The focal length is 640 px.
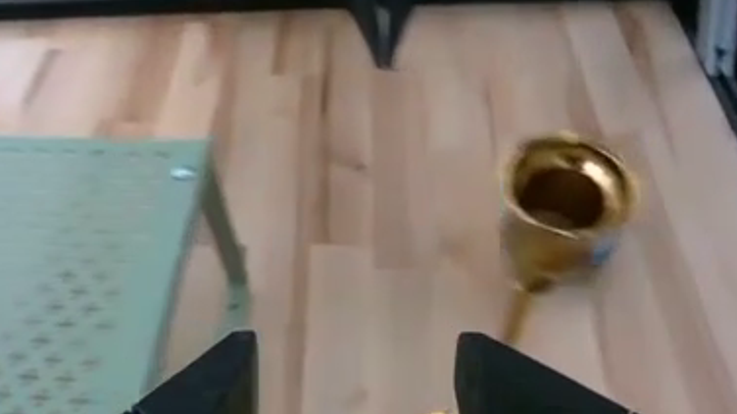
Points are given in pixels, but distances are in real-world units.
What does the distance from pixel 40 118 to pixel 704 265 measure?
517mm

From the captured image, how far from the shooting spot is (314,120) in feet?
1.747

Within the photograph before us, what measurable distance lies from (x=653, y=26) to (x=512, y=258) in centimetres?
30.8

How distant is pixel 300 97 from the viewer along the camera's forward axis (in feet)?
1.796

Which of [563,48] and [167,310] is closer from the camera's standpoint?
[167,310]

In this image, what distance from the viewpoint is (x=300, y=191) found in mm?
485

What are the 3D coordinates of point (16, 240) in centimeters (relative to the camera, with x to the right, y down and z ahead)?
(-16.9, 1.6, 28.8)

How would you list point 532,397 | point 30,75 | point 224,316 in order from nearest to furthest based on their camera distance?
1. point 532,397
2. point 224,316
3. point 30,75

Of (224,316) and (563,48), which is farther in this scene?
(563,48)

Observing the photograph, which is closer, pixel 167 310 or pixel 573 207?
pixel 167 310

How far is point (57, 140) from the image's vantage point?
0.332 metres

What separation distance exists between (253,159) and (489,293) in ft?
0.681

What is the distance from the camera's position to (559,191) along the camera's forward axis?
44.6 cm

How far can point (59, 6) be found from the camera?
584 millimetres

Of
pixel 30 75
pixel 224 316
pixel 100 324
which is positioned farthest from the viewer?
pixel 30 75

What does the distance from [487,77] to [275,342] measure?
30.4cm

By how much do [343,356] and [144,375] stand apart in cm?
17.4

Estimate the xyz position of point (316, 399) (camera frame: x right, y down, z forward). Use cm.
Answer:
(-3.2, 11.8, 38.1)

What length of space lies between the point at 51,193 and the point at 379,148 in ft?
0.885

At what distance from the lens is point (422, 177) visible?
19.56 inches

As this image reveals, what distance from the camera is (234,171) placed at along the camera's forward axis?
49.3 centimetres

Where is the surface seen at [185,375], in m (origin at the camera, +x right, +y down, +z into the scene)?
(-0.025, 0.023, 0.083)

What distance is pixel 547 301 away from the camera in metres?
0.430
